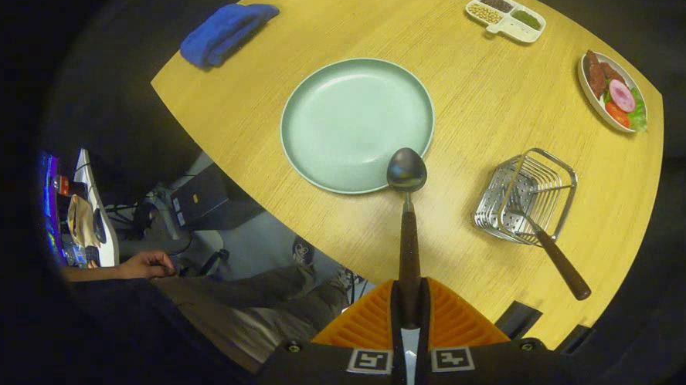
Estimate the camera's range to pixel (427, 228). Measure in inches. Somewhere near 12.2in.
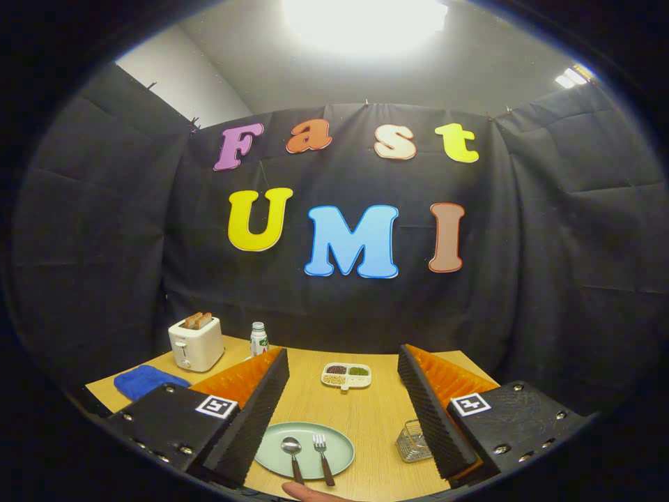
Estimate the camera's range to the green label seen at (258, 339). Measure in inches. Somewhere near 24.6in.
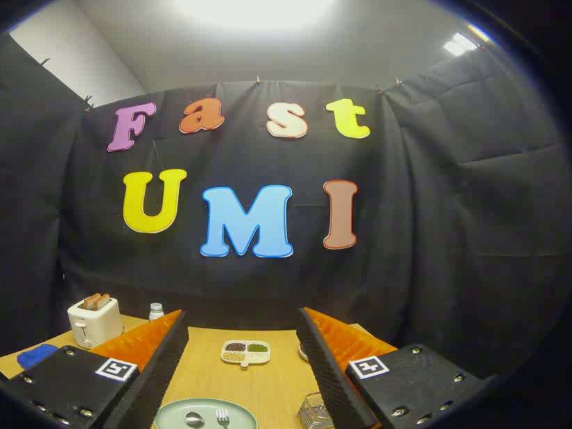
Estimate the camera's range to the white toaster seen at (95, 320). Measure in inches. Somewhere near 15.9in.
